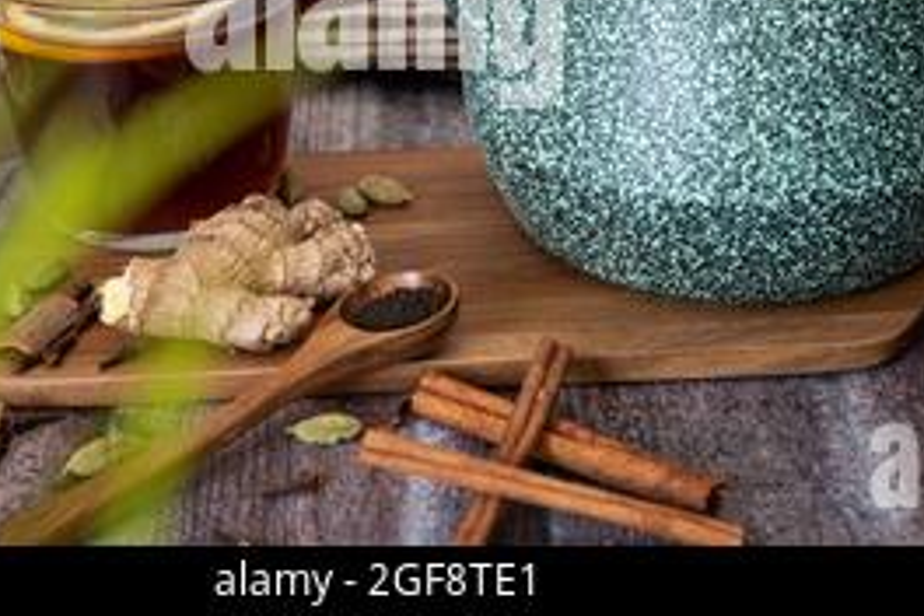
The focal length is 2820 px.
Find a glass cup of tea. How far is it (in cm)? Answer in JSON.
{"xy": [120, 47], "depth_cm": 76.2}
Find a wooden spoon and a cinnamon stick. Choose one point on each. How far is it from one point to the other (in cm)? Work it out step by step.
Wooden spoon: at (253, 404), depth ≈ 69.1 cm
Cinnamon stick: at (544, 491), depth ≈ 66.3 cm
Gap across the image ≈ 7.2 cm
Depth gap = 69.1 - 66.3 = 2.8 cm
Distance = √(gap across the image² + depth gap²) = √(7.2² + 2.8²) = 7.7 cm
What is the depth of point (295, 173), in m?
0.832
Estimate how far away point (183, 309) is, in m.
0.719
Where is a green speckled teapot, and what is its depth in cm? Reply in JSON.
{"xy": [729, 12], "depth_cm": 69.6}
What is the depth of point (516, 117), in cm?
72.8
